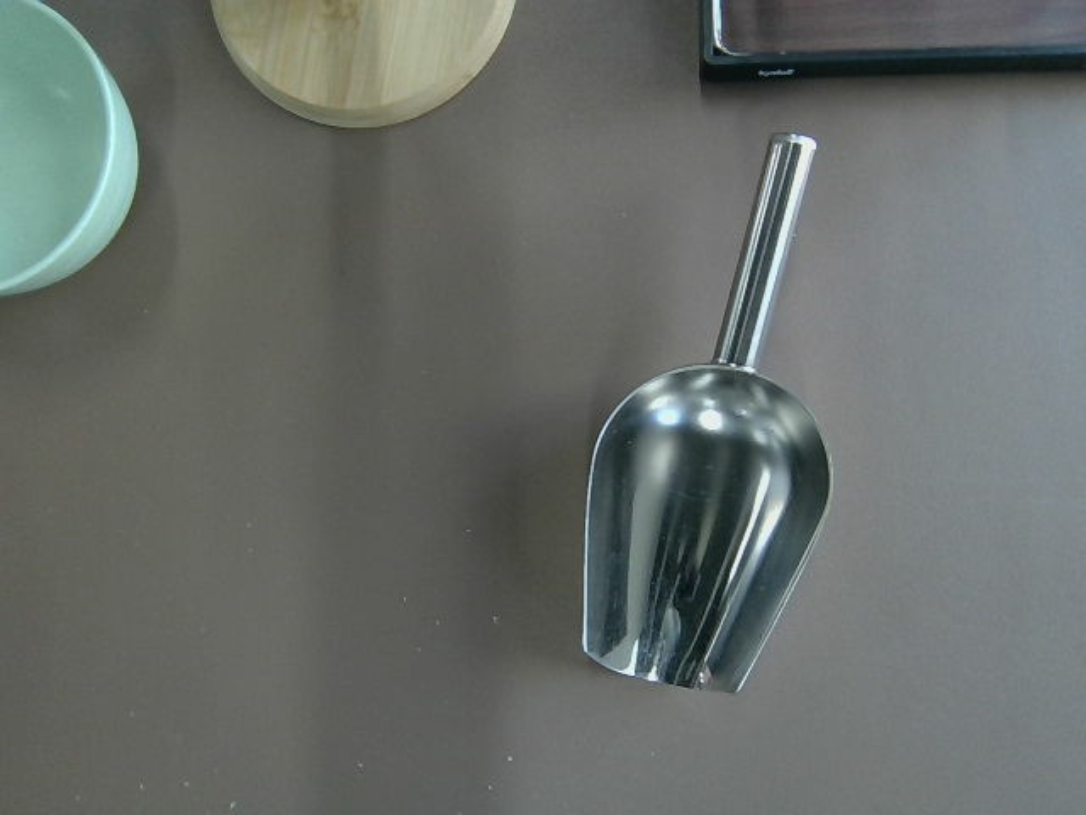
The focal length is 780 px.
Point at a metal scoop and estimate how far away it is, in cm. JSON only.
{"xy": [710, 462], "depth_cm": 34.0}
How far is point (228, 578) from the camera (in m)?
0.37
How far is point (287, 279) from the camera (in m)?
0.38
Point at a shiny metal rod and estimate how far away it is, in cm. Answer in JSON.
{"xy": [789, 153], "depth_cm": 30.5}
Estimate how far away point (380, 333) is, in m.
0.37
